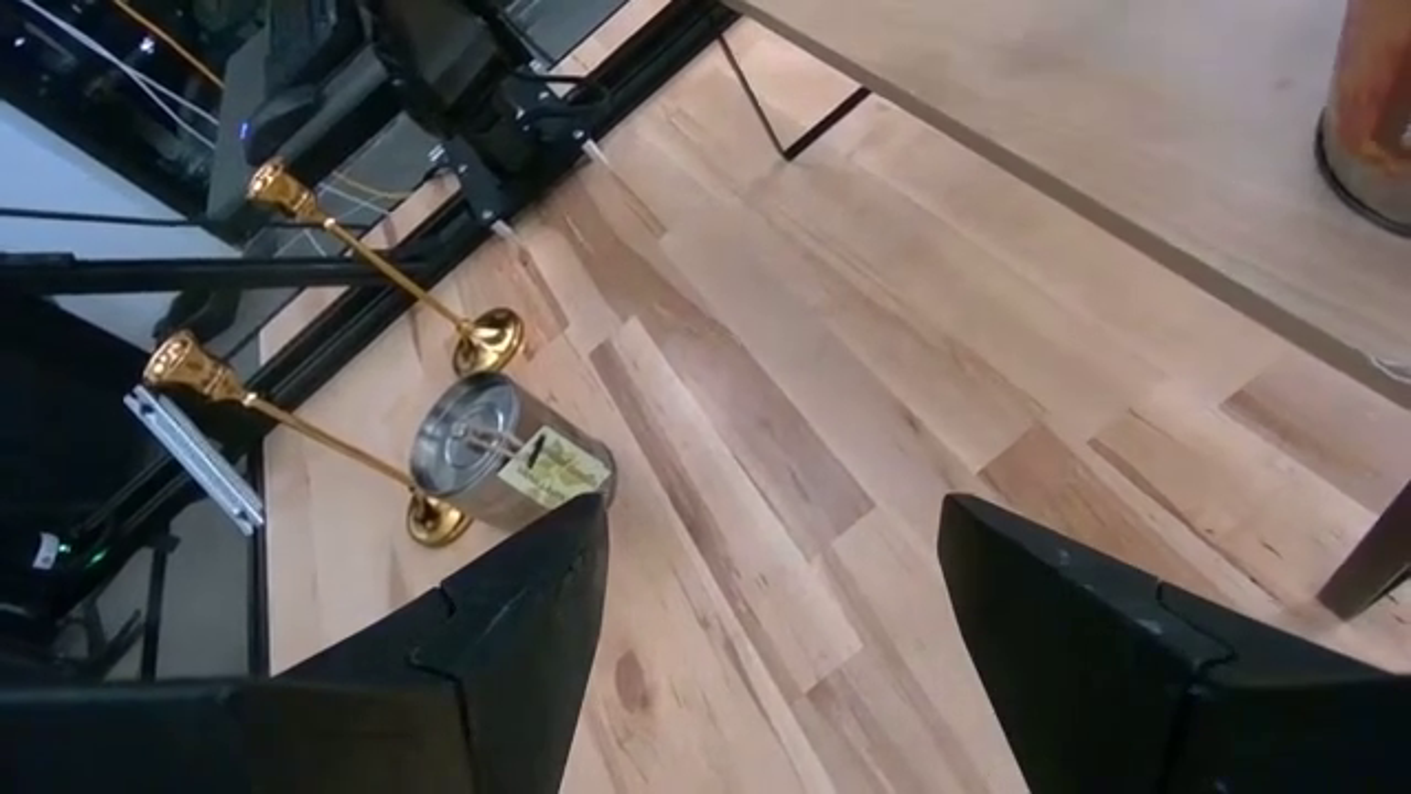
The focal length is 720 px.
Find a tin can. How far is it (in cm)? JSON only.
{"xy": [508, 459], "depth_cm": 36.2}
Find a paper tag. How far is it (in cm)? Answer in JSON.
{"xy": [565, 473], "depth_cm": 37.8}
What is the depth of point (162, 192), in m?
3.105
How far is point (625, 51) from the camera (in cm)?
67.2
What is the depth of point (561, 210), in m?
0.623
